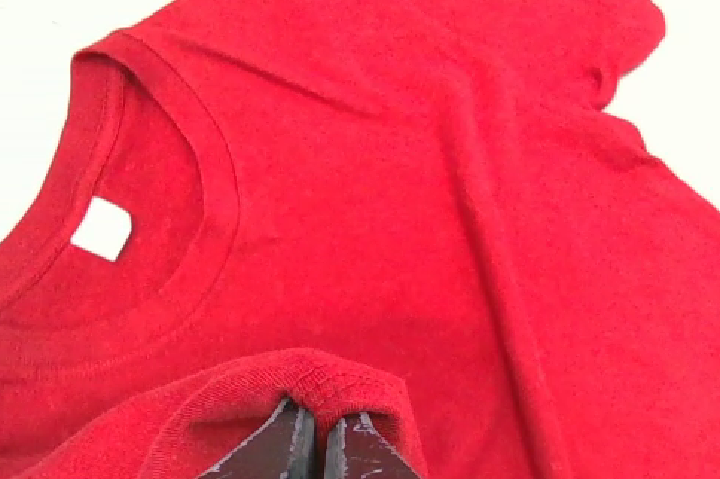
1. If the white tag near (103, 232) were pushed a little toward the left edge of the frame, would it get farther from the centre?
yes
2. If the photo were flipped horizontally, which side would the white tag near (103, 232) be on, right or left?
right
